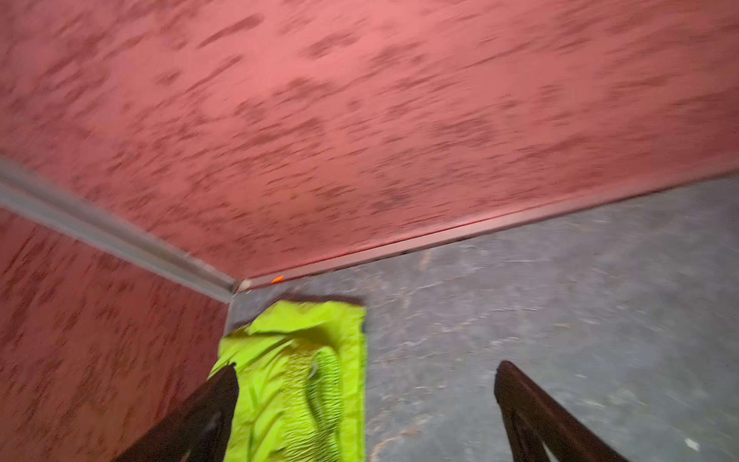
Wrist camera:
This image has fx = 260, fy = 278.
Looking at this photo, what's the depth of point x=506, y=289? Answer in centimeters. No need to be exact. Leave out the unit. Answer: 40
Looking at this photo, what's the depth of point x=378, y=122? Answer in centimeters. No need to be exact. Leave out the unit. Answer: 30
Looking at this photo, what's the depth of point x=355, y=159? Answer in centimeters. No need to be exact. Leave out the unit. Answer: 35
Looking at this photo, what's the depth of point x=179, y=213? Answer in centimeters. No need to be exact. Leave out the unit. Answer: 42
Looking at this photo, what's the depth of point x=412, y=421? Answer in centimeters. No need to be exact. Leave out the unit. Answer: 36
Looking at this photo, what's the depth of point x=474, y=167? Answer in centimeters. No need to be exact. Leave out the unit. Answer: 37
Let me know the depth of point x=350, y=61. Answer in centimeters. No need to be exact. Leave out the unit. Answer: 25
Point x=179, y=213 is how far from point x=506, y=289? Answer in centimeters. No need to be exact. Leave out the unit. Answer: 53
